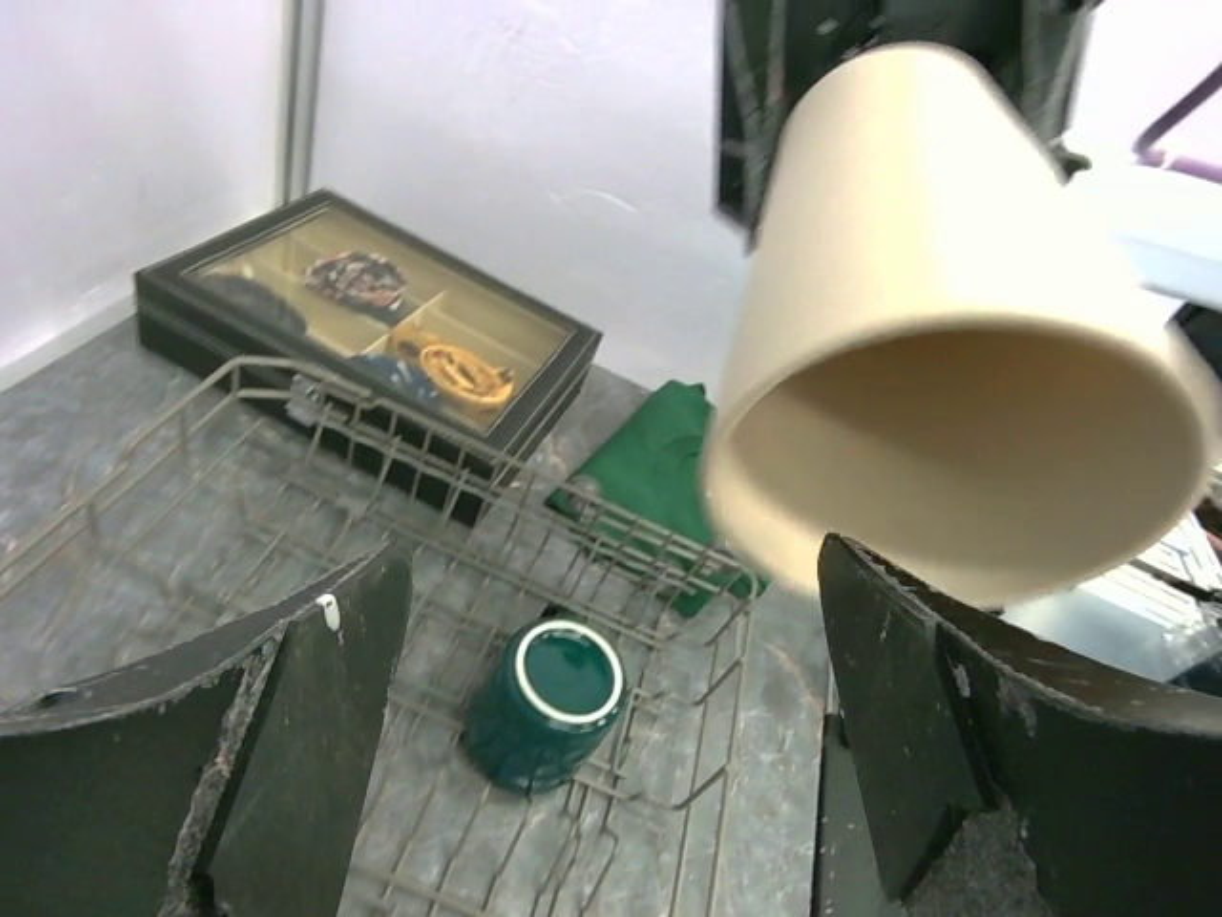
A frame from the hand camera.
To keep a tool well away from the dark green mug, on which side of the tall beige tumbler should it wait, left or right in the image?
Right
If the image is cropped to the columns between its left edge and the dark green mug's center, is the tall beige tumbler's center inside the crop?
No
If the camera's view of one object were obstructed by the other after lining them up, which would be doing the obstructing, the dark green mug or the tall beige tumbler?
The tall beige tumbler
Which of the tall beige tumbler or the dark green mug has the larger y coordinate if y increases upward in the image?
The tall beige tumbler
